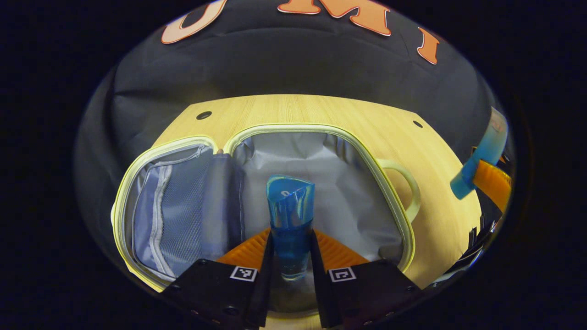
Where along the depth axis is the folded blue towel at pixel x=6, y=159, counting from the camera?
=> folded blue towel not found
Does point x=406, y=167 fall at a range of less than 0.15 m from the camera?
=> no
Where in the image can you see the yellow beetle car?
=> yellow beetle car not found
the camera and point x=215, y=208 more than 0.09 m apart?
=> yes
